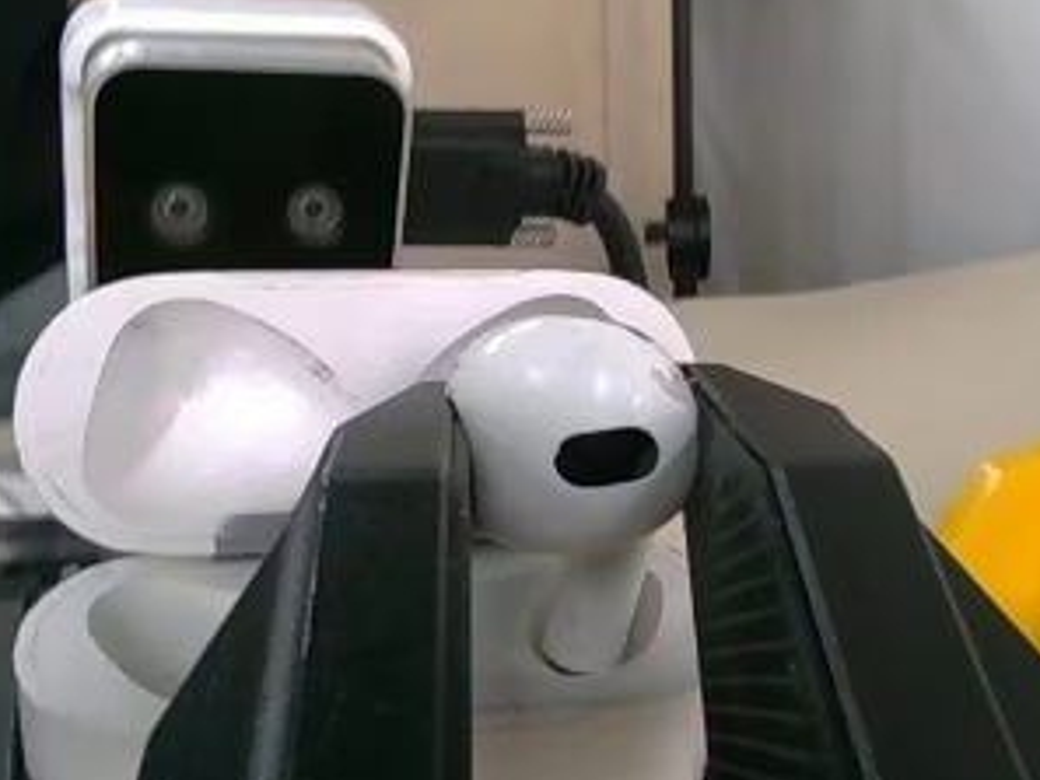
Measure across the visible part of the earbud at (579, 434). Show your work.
True span ≈ 2.7 cm
Edge pixels: (554, 316), (626, 648)
Span in pixels = sqrt((626 - 554)^2 + (648 - 316)^2) = 340 px
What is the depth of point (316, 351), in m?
0.115
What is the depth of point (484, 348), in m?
0.102
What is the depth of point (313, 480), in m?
0.080
